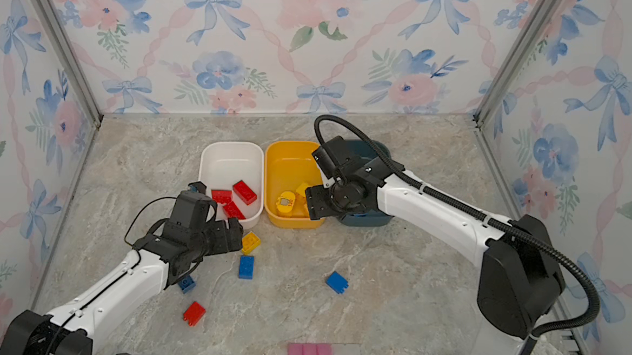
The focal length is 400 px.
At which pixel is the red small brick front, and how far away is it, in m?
(195, 311), 0.879 m
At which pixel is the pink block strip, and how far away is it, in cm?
(298, 354), 80.5 cm
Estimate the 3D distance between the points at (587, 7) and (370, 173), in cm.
67.7
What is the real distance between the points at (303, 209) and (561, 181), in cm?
60.1
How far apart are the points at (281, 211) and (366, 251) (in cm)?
22.4
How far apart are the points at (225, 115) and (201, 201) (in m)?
0.595
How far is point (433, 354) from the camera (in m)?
0.814
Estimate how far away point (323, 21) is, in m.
1.029
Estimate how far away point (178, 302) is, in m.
0.876
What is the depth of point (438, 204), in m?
0.556
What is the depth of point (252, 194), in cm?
102.7
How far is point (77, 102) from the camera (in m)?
1.178
